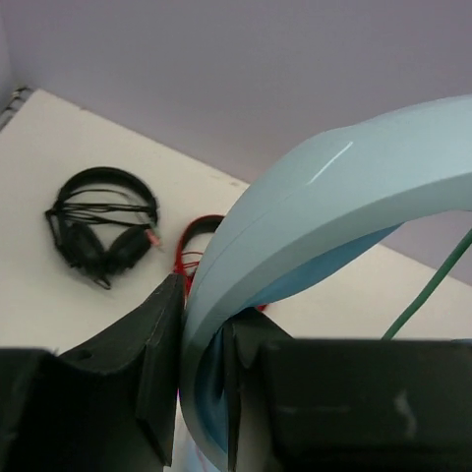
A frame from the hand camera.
Which side border of the image, left or right, has less space between it and the headphones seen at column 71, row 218?
=> left
When grasped by the same hand, would the ear cup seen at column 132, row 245 stick out less far from the fingers than the headphones?
=> yes
For the slowest grab of the ear cup, should the gripper parked at the right or left edge of the picture be used?
=> right
